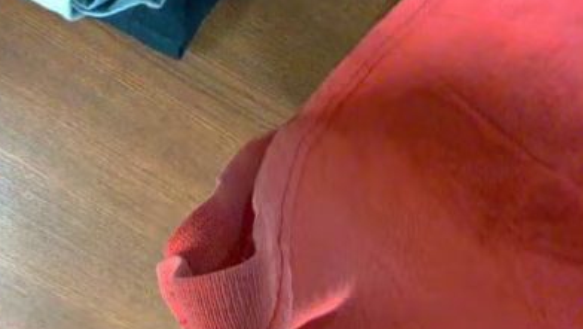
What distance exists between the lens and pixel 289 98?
1.068ft

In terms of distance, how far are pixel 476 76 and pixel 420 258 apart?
120 millimetres

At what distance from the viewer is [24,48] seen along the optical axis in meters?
0.309

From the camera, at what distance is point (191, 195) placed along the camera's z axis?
0.330 meters

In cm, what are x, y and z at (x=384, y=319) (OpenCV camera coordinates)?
(5.8, 9.8, 31.0)

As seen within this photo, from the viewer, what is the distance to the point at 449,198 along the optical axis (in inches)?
12.59

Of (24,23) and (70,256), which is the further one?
(70,256)

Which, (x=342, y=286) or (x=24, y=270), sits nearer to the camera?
(x=342, y=286)

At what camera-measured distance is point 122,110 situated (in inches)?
12.58

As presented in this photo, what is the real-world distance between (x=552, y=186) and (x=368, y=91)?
133 mm

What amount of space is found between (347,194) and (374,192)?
0.058ft

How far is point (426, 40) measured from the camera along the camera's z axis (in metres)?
0.317

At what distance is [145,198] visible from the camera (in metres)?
0.329

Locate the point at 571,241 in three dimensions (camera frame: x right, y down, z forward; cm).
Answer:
(18.0, 5.0, 32.8)

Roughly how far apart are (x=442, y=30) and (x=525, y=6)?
0.052 metres

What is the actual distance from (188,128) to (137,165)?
4.4cm

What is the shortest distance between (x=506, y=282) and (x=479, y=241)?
3.2cm

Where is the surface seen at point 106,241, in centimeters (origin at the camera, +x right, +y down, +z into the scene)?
(-13.2, 5.5, 33.1)

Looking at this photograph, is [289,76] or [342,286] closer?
[342,286]

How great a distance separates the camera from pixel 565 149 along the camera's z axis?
12.76 inches

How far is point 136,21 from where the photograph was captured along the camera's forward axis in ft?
0.901
